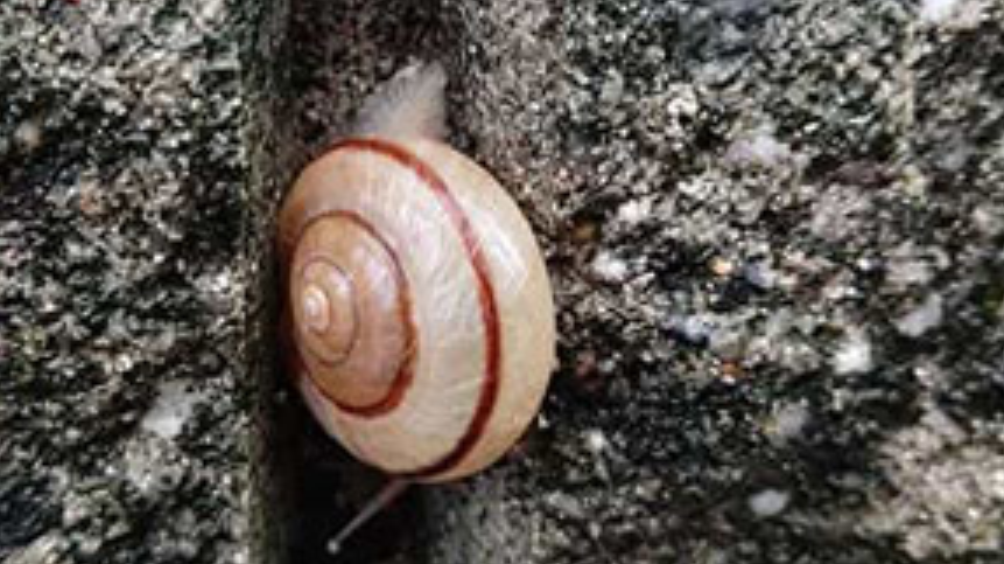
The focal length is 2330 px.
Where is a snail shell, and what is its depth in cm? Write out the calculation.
Location: (414, 306)
Edges: (365, 134), (463, 478)
Apparent span = √((463 - 365)² + (478 - 134)²) = 358 px
Actual span ≈ 3.3 cm
Depth = focal length × actual span / apparent span = 2330 × 3.3 / 358 = 21.5 cm
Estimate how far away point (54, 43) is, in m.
0.207
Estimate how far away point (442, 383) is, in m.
0.215
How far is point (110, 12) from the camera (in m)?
0.208
